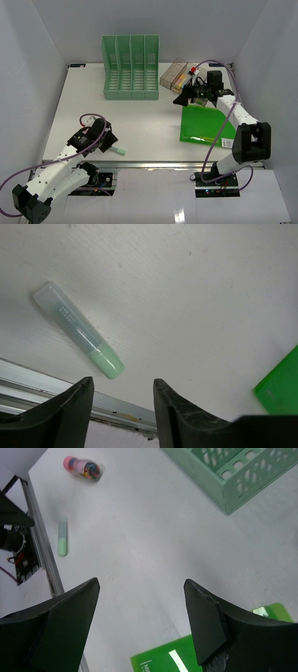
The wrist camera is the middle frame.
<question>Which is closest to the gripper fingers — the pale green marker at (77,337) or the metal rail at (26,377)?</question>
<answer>the pale green marker</answer>
